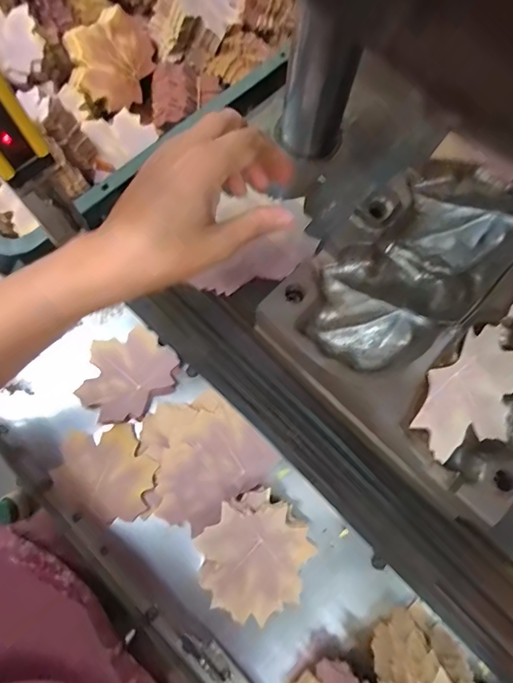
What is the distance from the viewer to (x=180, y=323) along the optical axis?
1.244 feet

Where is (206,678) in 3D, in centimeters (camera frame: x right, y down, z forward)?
(-4.3, 28.6, 35.8)

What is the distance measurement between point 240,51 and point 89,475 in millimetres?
499

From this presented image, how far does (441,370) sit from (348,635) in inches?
10.92

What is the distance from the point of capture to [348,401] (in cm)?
24.0

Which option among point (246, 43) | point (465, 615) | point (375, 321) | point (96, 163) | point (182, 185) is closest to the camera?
point (182, 185)

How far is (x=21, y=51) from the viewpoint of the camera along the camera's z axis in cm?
47.4

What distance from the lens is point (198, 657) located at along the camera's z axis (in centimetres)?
36.1

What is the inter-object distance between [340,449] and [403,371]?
0.14m

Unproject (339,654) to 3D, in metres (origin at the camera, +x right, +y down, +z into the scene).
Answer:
(0.072, 0.270, 0.365)

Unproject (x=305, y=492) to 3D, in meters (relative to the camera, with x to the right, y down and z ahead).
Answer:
(0.047, 0.144, 0.404)

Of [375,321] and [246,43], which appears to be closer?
[375,321]

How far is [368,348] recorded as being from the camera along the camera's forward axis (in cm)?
26.0

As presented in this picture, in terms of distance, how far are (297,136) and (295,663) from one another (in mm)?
451

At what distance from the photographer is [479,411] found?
256 millimetres

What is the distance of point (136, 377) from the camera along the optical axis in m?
0.41

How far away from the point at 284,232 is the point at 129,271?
0.522 ft

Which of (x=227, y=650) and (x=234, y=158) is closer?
(x=234, y=158)

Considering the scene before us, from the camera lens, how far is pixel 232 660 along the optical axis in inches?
14.16

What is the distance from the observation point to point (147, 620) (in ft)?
1.22

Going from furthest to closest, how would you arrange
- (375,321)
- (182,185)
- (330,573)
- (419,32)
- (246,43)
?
1. (246,43)
2. (330,573)
3. (375,321)
4. (182,185)
5. (419,32)

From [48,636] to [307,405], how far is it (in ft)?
0.76

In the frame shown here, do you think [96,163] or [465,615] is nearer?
[465,615]
